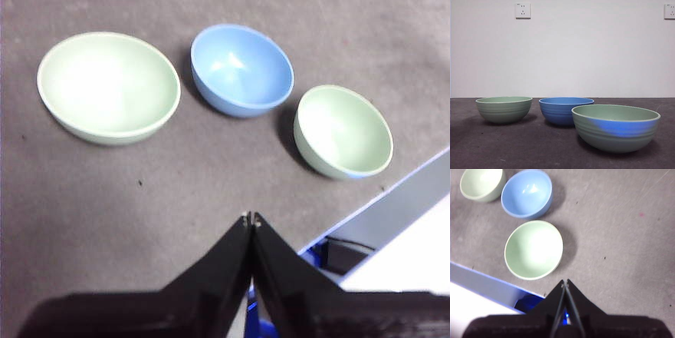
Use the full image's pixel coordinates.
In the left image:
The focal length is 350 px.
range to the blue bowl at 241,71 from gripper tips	39.6 centimetres.
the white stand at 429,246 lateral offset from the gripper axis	Right 24.8 centimetres.
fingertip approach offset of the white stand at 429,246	29.5 centimetres.
